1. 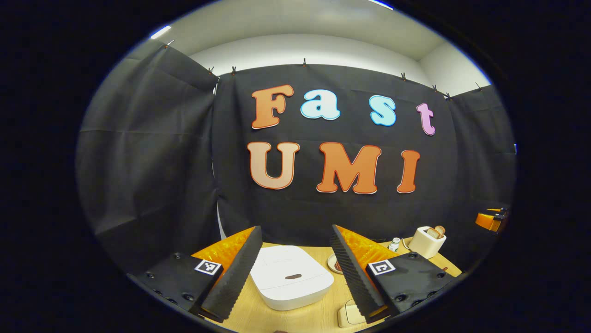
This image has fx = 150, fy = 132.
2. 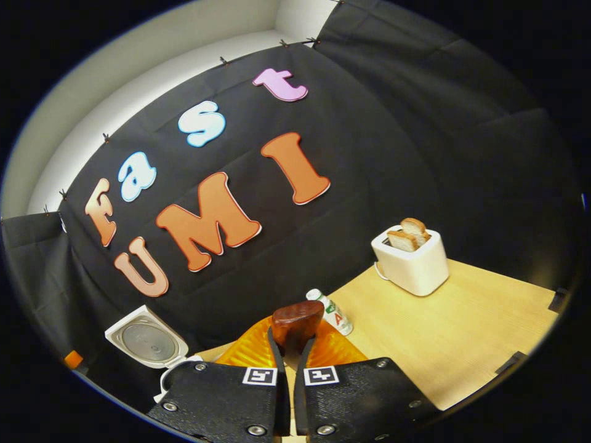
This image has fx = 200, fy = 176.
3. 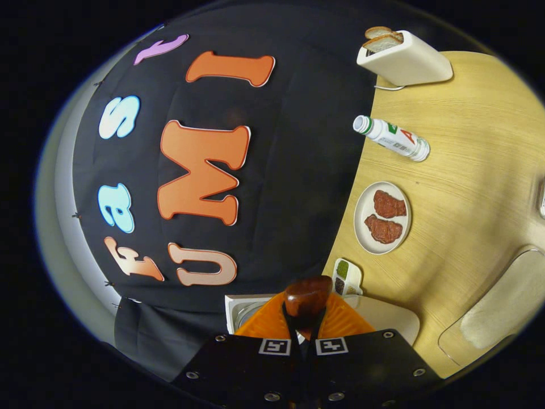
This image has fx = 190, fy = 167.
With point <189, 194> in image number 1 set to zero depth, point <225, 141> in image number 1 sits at 183 mm.
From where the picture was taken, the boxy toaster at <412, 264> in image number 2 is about 362 mm away.
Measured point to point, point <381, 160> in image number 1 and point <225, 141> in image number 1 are 931 mm apart.
